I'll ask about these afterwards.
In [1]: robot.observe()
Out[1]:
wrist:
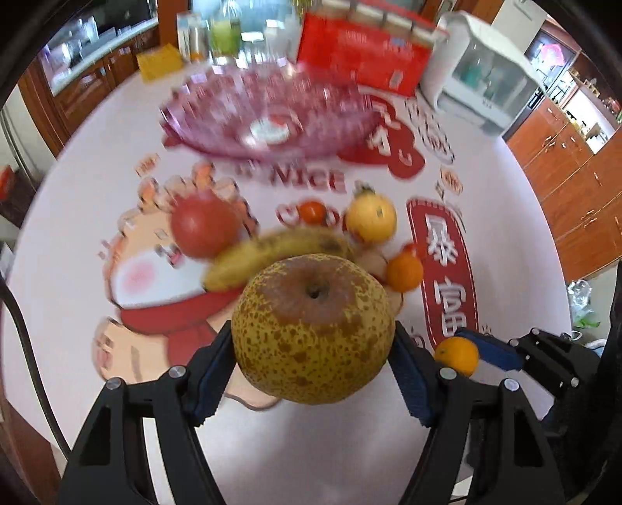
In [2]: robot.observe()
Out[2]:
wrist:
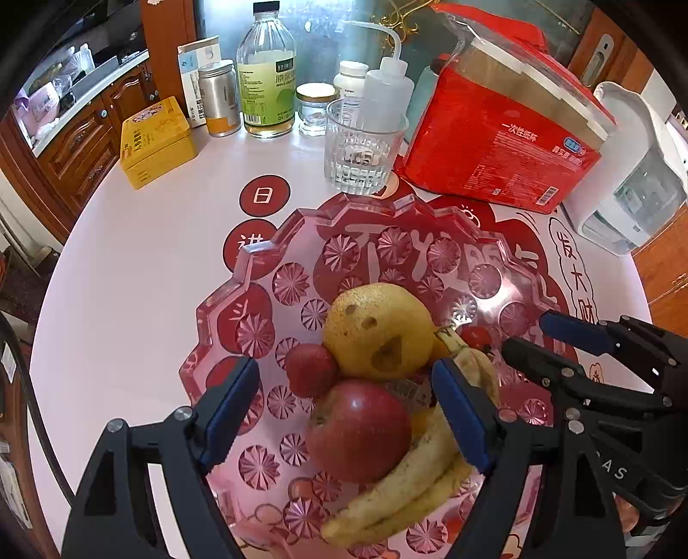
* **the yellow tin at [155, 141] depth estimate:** 9.1 inches.
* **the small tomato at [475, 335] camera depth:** 7.3 inches.
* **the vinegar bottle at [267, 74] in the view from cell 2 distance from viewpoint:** 8.6 inches.
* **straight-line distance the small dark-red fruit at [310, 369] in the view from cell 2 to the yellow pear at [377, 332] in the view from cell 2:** 1.8 inches.
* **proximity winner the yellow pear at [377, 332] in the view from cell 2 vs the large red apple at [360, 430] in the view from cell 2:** The large red apple.
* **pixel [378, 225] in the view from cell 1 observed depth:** 8.5 inches.
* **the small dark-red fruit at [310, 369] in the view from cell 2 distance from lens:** 5.9 inches.
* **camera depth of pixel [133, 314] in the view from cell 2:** 7.6 inches.
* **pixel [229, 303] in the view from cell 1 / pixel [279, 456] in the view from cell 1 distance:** 6.0 inches.
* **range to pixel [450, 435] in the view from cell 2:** 4.2 inches.
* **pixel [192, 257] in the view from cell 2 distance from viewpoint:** 8.9 inches.
